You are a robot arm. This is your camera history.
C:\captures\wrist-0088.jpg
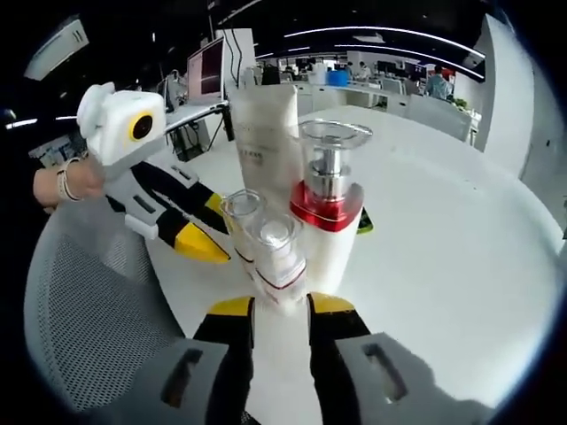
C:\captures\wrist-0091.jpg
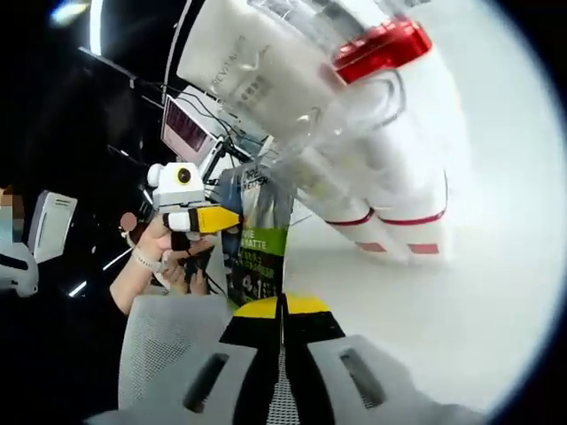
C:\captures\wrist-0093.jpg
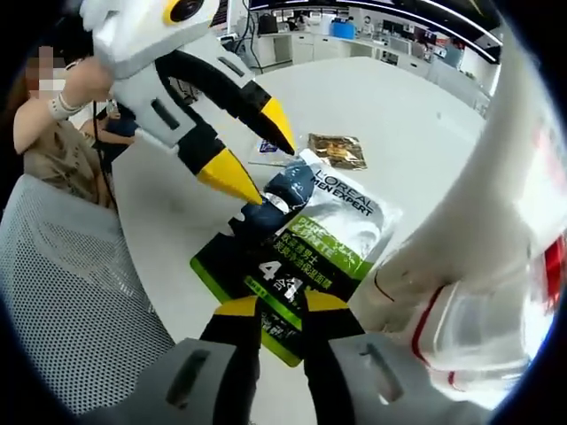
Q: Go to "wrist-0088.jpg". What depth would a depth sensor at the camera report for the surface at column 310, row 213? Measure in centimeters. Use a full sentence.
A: Relative to the camera, the surface at column 310, row 213 sits at a depth of 9.5cm.
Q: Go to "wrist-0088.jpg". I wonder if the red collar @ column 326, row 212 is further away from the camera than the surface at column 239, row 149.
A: no
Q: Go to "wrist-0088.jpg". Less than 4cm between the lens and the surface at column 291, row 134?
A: no
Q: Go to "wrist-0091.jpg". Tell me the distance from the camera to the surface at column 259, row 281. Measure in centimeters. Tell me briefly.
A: The surface at column 259, row 281 sits 14.7cm from the camera.
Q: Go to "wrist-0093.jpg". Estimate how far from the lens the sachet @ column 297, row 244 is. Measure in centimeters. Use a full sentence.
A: From where the picture was taken, the sachet @ column 297, row 244 is about 14.1cm away.
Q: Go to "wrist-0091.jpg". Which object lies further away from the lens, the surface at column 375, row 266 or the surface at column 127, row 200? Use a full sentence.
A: Comparing the surface at column 127, row 200 and the surface at column 375, row 266, the more distant object is the surface at column 127, row 200.
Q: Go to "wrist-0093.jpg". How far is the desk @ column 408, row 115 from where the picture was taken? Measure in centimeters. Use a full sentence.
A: The picture puts the desk @ column 408, row 115 at a depth of 26.3cm.
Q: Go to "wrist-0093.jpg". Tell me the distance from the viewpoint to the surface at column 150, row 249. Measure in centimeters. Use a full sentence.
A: By my estimate, the surface at column 150, row 249 is 14.7cm from the camera.
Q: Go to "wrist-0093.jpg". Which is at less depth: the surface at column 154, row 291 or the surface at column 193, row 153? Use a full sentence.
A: The nearer to the camera, of the surface at column 154, row 291 and the surface at column 193, row 153, is the surface at column 193, row 153.
